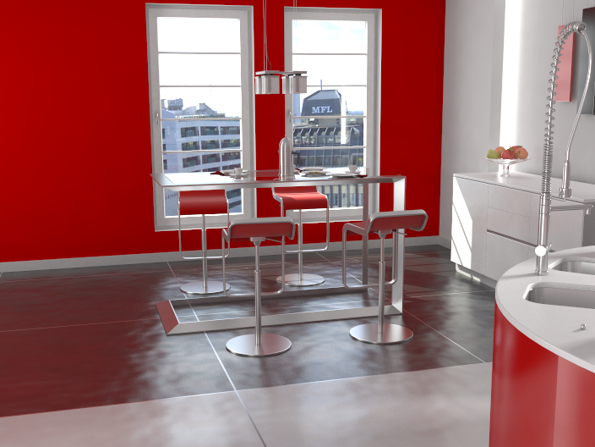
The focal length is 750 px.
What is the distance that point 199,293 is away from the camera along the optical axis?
6012 millimetres

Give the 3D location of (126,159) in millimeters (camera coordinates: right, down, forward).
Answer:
(-1596, -595, 6986)

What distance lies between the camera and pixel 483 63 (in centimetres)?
695

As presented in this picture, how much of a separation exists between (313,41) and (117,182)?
2367mm

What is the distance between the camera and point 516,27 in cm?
678

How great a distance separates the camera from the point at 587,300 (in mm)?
2694

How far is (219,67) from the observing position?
721 cm

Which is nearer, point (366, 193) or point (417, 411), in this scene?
point (417, 411)

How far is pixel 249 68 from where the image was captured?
730 cm

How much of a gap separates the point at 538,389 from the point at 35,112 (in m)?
5.68

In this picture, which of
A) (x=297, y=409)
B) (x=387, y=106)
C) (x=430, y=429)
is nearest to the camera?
(x=430, y=429)

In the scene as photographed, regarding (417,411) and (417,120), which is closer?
(417,411)

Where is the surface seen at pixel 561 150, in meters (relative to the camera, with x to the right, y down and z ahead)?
(2.19, -0.60, 6.23)

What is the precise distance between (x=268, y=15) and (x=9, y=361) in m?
4.12

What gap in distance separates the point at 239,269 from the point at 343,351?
2411mm

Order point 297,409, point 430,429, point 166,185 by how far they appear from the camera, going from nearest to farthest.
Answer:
point 430,429
point 297,409
point 166,185

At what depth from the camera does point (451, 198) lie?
303 inches

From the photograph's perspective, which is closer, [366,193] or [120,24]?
[366,193]

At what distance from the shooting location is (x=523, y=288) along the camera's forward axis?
265 cm

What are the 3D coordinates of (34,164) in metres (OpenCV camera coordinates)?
(-2.38, -0.53, 6.77)

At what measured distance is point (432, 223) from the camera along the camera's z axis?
7.96 m

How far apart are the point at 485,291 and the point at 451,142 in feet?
6.87

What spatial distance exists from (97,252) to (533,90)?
423 cm
